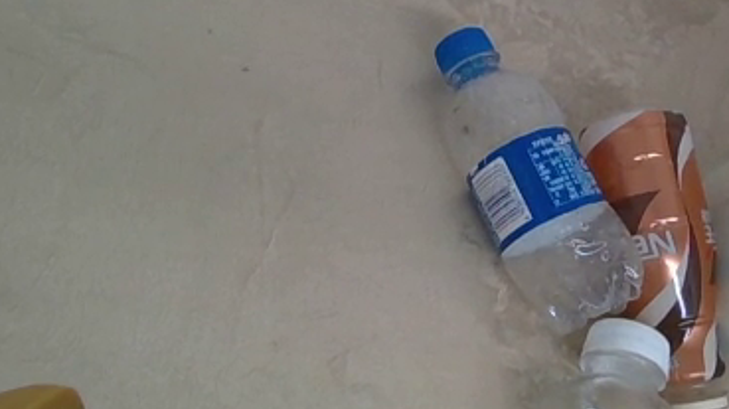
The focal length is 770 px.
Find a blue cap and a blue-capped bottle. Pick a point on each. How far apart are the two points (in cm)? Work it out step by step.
Blue cap: pixel (461, 46), depth ~ 39.4 cm
Blue-capped bottle: pixel (567, 249), depth ~ 34.0 cm
Difference in the image plane ~ 10.6 cm
Depth difference = 39.4 - 34.0 = 5.4 cm
Total distance = sqrt(difference in the image plane**2 + depth difference**2) = sqrt(10.6**2 + 5.4**2) = 11.9 cm
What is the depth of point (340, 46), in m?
0.402
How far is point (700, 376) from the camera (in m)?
0.366
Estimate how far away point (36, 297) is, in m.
0.281
